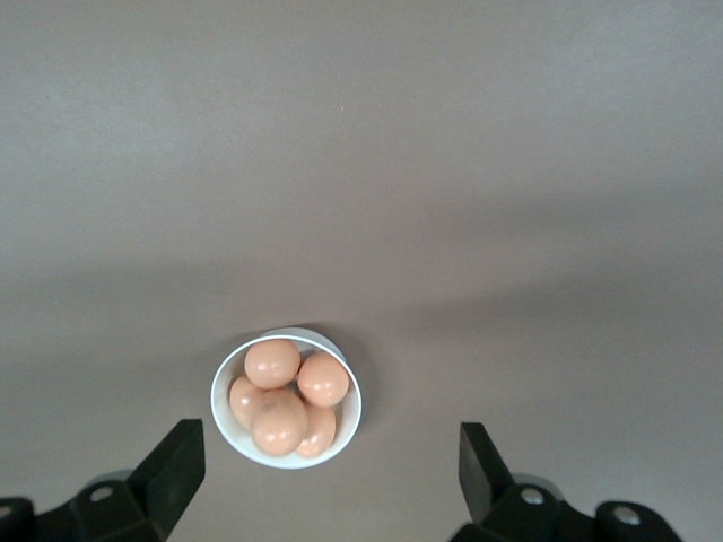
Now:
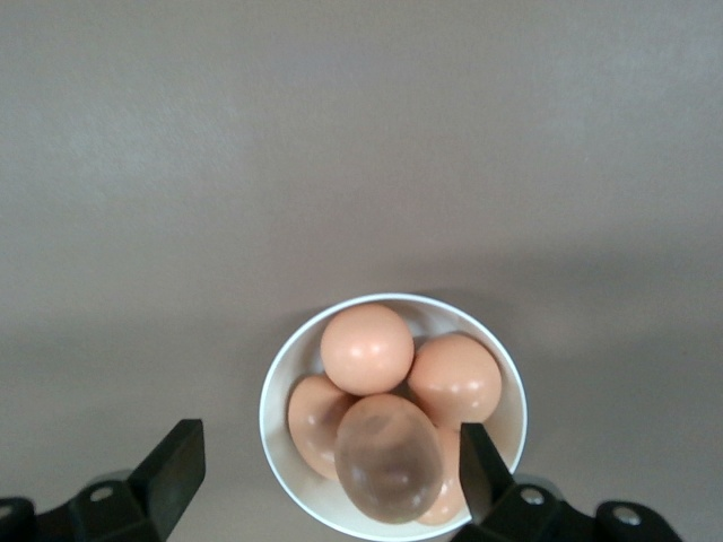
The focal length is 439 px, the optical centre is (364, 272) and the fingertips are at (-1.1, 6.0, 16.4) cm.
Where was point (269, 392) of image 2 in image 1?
[216, 385]
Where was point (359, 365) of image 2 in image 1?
[263, 374]
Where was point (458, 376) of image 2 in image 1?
[319, 380]
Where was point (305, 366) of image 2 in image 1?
[239, 370]
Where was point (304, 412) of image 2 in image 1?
[239, 396]
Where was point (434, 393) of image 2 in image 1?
[306, 388]
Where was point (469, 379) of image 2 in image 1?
[325, 382]
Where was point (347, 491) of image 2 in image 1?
[253, 440]
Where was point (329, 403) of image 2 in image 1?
[252, 391]
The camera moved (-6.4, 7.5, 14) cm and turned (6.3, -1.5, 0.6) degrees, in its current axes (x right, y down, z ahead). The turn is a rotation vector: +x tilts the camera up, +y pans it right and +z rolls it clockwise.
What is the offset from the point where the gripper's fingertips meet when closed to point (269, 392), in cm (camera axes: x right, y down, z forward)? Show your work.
Match in image 1: (216, 385)
Lens distortion: small
With the camera's turn undone = (216, 385) rotated by (-6.3, 1.5, -0.6) degrees = (225, 439)
Shift in y = 439 - 392 = 47 px
Pixels from centre = 439 - 272 = 167 px
Depth = (focal length * move down - pixels from centre * move ahead) / shift = (439 * 7.5 - 167 * 14) / 47 = (3292.5 - 2338) / 47 = 954.5 / 47 = 20.3 cm
Right of the camera = (x - centre x) * depth / focal length = (269 - 364) * 20.3 / 439 = -4.4 cm
Down from the camera = (y - centre y) * depth / focal length = (392 - 272) * 20.3 / 439 = 5.5 cm
Offset = (right, down, depth) - fingertips = (-4.4, 5.5, 20.3) - (-1.1, 6.0, 16.4) = (-3.3, -0.5, 3.9) cm
Between the fingers? no
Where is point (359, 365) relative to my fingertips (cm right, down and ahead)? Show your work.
Match in image 1: (263, 374)
Lens distortion: small
With the camera's turn undone = (263, 374) rotated by (-6.3, 1.5, -0.6) degrees = (273, 427)
Shift in x = 273 - 359 = -86 px
Pixels from centre = 273 - 364 = -91 px
Depth = (focal length * move right - pixels from centre * move ahead) / shift = (439 * (-6.4) - (-91) * 14) / (-86) = (-2809.6 - (-1274)) / (-86) = -1535.6 / (-86) = 17.9 cm
Right of the camera = (x - centre x) * depth / focal length = (359 - 364) * 17.9 / 439 = -0.2 cm
Down from the camera = (y - centre y) * depth / focal length = (365 - 272) * 17.9 / 439 = 3.8 cm
Offset = (right, down, depth) - fingertips = (-0.2, 3.8, 17.9) - (-1.1, 6.0, 16.4) = (0.9, -2.2, 1.5) cm
Between the fingers? no
